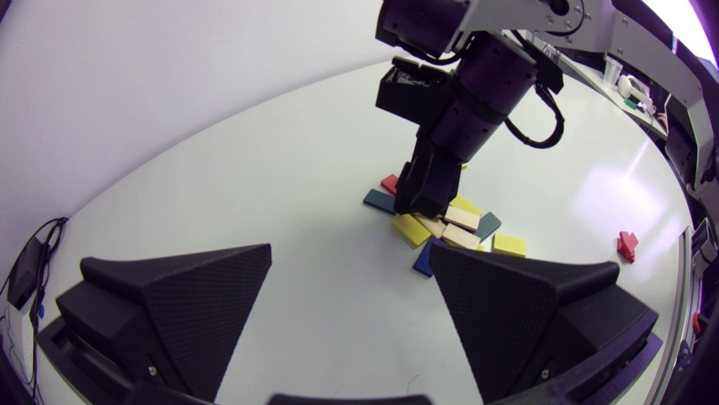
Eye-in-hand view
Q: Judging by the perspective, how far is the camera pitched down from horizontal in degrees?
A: 50
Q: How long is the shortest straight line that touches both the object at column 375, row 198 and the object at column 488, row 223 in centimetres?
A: 9.5
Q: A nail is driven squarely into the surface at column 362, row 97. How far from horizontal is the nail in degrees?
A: 90
